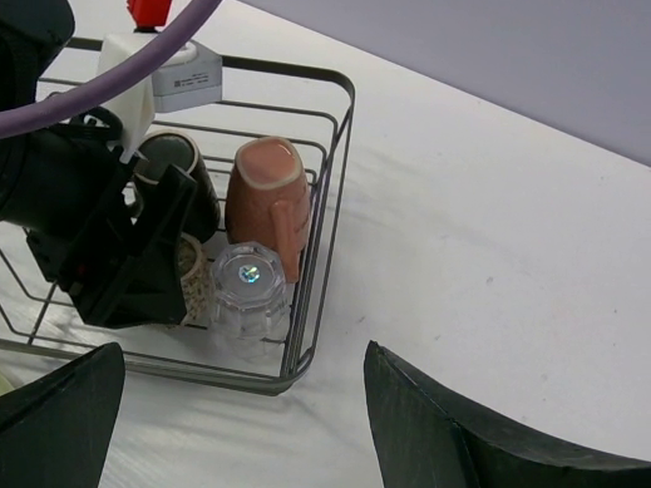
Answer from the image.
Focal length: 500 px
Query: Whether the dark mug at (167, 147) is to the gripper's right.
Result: No.
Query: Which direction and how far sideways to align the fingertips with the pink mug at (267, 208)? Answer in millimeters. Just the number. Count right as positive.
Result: +9
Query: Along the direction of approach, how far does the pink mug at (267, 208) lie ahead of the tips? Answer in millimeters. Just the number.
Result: 182
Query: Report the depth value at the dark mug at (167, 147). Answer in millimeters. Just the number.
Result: 355
